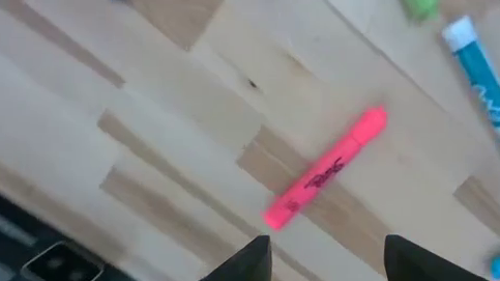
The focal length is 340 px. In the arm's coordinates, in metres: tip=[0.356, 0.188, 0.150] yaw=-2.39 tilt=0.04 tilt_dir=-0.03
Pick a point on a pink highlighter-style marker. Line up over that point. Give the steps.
Pink highlighter-style marker: at (325, 169)
Where the gripper would land: (317, 147)
Offset right in the picture ≈ 0.007 m
Offset up in the picture ≈ -0.013 m
Picture right, in the arm's axes = (cos(yaw), sin(yaw)) = (cos(-2.39), sin(-2.39)) = (-0.731, -0.683)
Picture up, in the arm's axes = (-sin(yaw), cos(yaw)) = (0.683, -0.731)
Move = offset right × picture right + offset up × picture up = 0.007 × (-0.731, -0.683) + (-0.013) × (0.683, -0.731) = (-0.014, 0.005) m
New position = tip + move = (0.356, 0.188) + (-0.014, 0.005) = (0.342, 0.193) m
Distance to move = √((-0.014)² + 0.005²) = 0.015 m
Lined up already (within 0.02 m)? 0.015 < 0.02, so yes
